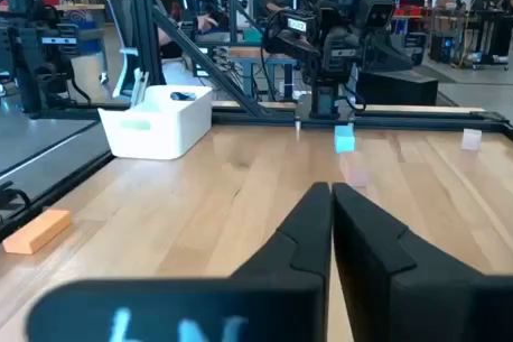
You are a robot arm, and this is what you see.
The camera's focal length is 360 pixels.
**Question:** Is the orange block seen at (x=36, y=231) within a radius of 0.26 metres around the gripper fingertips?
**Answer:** Nope.

